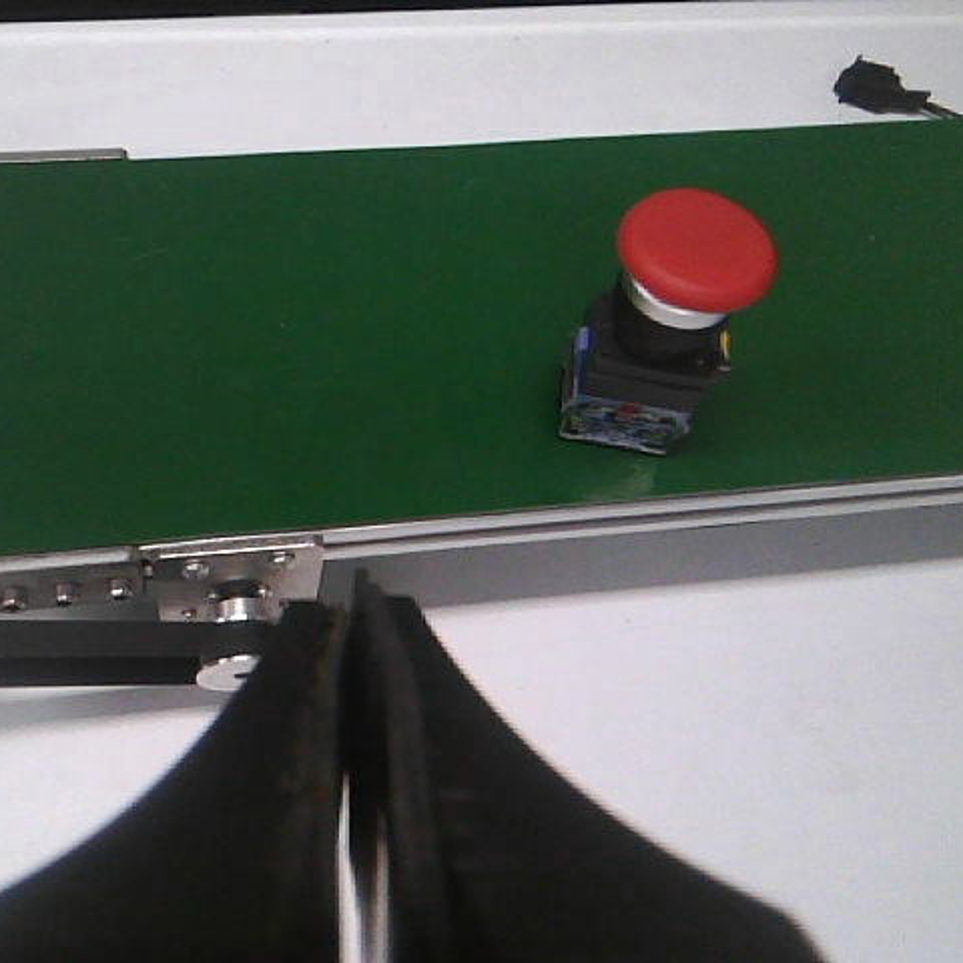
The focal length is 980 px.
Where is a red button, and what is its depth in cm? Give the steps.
Location: (699, 251)
Edges: (620, 224), (772, 275)
Size in pixels = sqrt((772 - 620)^2 + (275 - 224)^2) = 160 px
Physical size: about 3.8 cm
Distance = focal length * physical size / size in pixels = 980 * 3.8 / 160 = 23.3 cm
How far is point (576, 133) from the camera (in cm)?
46.8
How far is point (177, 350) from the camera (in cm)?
30.8
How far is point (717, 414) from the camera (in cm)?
30.4
